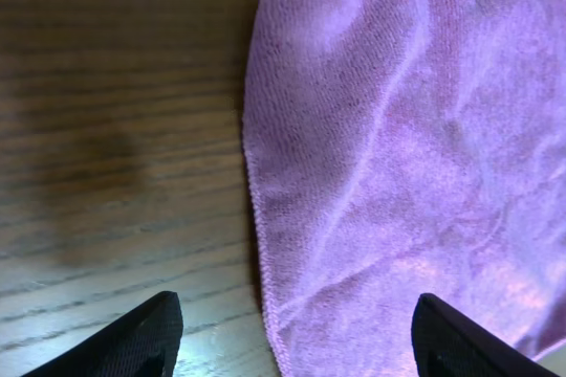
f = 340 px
(1) How far must the end effector travel sideways and vertically to aim directly at the cloth at (422, 100)?
Solution: 7.0 cm to the right; 3.5 cm up
(2) how far ahead along the gripper direction is the cloth at (422, 100)
Solution: approx. 11.6 cm
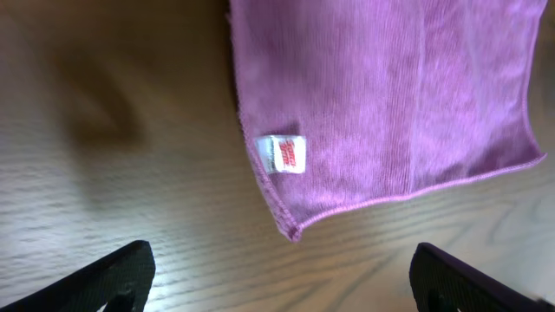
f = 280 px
(3) How far must the end effector travel sideways and vertically to aim directly at the white tag at (282, 148)?
Solution: 0.2 cm to the right; 0.4 cm up
(4) how far ahead along the gripper direction is the cloth at (390, 78)
Solution: approx. 12.5 cm
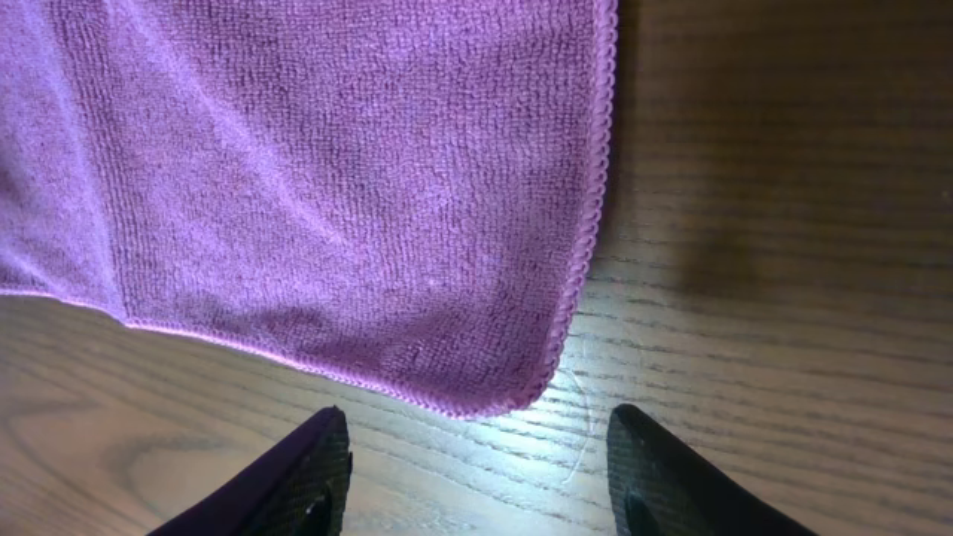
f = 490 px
(5) How far must the end effector travel sideways and vertically to aim directly at the cloth at (303, 170)?
Solution: 4.5 cm to the left; 4.1 cm up
(6) how far ahead along the gripper direction is the cloth at (303, 170)
Solution: approx. 5.5 cm
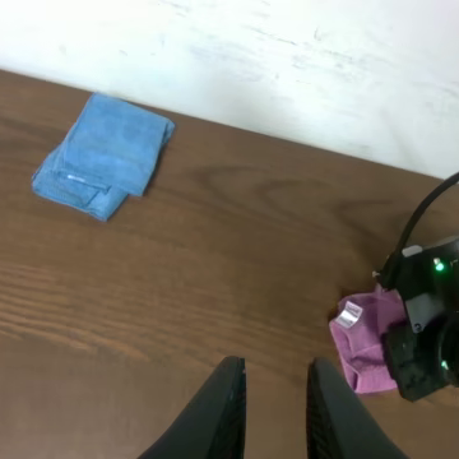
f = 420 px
(7) how far ahead along the gripper direction is the small white tag at (348, 318)
Solution: approx. 32.4 cm
